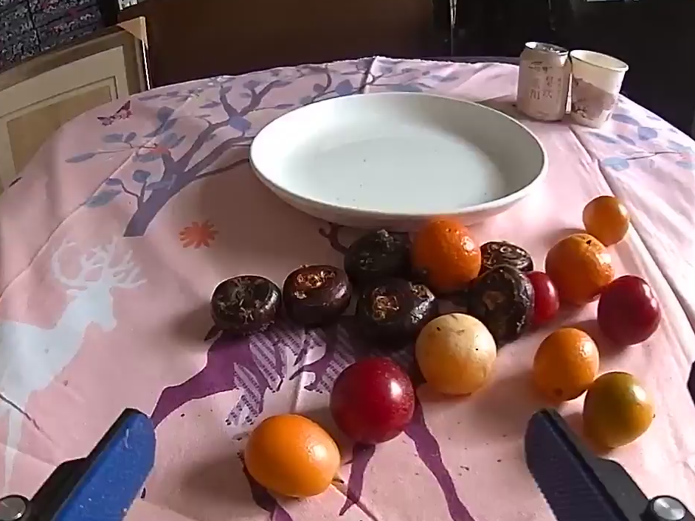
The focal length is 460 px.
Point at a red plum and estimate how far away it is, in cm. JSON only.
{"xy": [372, 400], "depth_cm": 19.2}
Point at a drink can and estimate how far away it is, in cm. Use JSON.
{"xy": [543, 81], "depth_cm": 45.2}
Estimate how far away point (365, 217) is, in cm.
28.7
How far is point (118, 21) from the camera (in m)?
1.039
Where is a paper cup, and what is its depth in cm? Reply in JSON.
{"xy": [597, 87], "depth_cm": 43.0}
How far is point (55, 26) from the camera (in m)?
1.057
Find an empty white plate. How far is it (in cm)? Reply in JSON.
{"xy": [398, 157], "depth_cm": 40.8}
